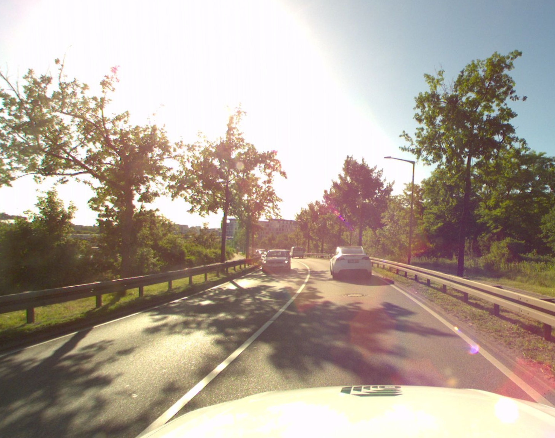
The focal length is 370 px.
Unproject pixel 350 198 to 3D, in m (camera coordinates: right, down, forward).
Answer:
(7.86, -2.10, 37.92)

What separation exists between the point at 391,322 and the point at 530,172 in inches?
1359

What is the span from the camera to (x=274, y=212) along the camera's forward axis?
37907 mm

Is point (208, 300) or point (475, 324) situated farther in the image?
point (208, 300)

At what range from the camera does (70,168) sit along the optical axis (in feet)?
38.7

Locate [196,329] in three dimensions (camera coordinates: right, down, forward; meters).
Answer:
(-1.45, 2.11, 7.52)

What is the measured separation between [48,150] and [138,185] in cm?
225

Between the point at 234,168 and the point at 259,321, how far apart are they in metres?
14.8

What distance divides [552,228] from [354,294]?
64.6ft

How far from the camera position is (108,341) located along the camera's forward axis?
7049 mm

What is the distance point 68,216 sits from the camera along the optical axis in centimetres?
1570

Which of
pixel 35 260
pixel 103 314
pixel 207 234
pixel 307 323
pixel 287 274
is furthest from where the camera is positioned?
pixel 207 234

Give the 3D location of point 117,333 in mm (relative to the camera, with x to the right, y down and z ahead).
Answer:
(-2833, 2118, 7608)

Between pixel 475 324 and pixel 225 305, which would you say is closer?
pixel 475 324

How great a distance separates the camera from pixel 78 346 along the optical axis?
6785 millimetres

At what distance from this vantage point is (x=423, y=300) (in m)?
9.49

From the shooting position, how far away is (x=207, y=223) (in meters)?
53.5

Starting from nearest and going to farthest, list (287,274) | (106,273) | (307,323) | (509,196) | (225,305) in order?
(307,323) → (225,305) → (106,273) → (287,274) → (509,196)

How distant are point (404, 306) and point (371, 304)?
0.90 meters

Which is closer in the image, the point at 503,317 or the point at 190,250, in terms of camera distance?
the point at 503,317

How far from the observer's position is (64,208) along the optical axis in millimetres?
15591

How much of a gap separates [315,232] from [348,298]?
49.0 metres

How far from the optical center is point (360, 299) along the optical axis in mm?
10387
